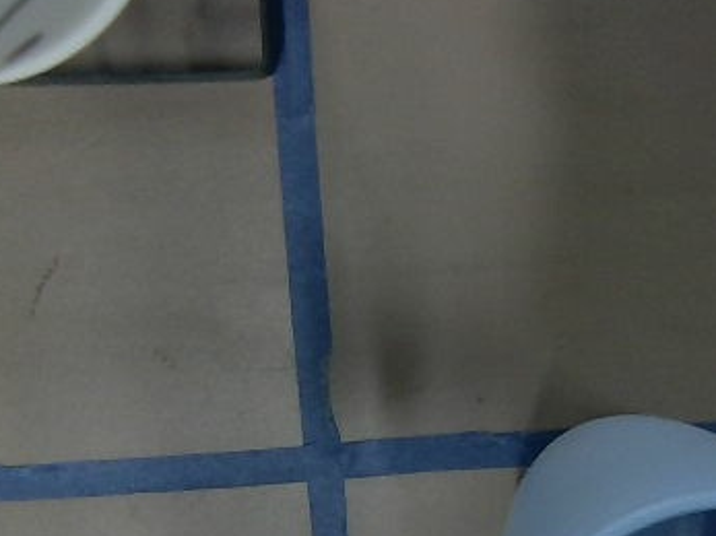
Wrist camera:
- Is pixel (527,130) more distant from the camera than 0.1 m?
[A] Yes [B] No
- A
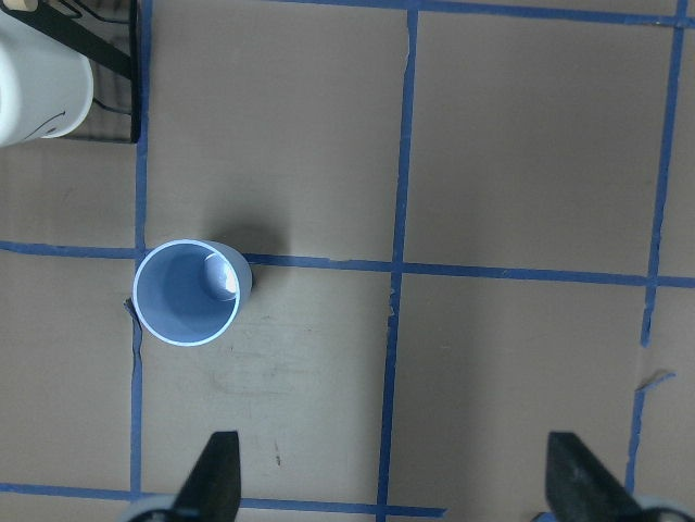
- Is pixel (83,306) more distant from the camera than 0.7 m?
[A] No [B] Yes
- A
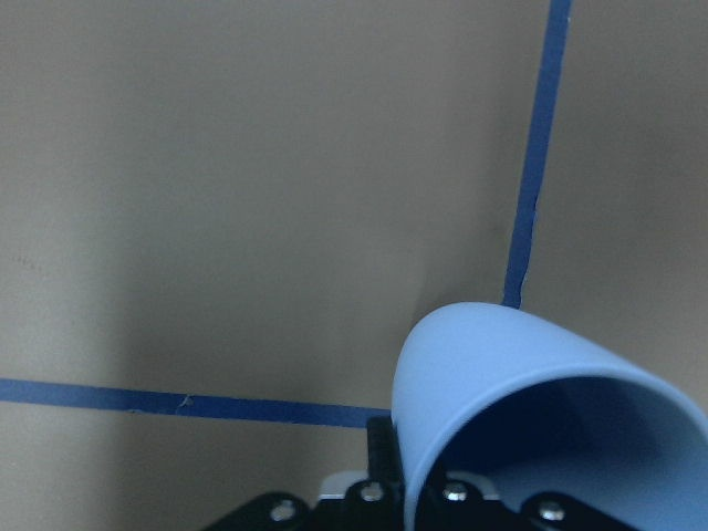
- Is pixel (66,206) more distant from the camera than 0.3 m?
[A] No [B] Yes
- A
